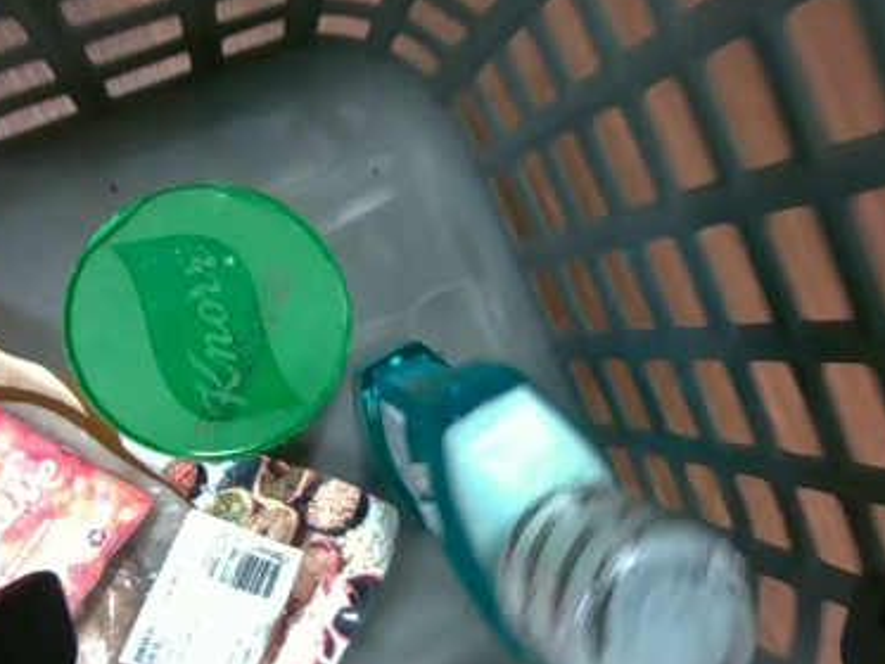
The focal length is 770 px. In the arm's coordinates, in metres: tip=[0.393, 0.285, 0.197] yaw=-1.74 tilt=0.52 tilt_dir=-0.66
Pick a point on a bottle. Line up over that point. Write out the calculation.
Bottle: pixel (606, 579)
Where the gripper would land: (322, 434)
Error right in the picture ≈ 0.025 m
Error up in the picture ≈ -0.001 m
Picture right, in the arm's axes = (cos(yaw), sin(yaw)) = (cos(-1.74), sin(-1.74)) = (-0.168, -0.986)
Picture up, in the arm's axes = (-sin(yaw), cos(yaw)) = (0.986, -0.168)
Move = error right × picture right + error up × picture up = 0.025 × (-0.168, -0.986) + (-0.001) × (0.986, -0.168) = (-0.005, -0.024) m
New position = tip + move = (0.393, 0.285) + (-0.005, -0.024) = (0.388, 0.261) m
Length of the move = √((-0.005)² + (-0.024)²) = 0.025 m
Lined up before the move (within 0.02 m)? 0.025 ≥ 0.02, so no
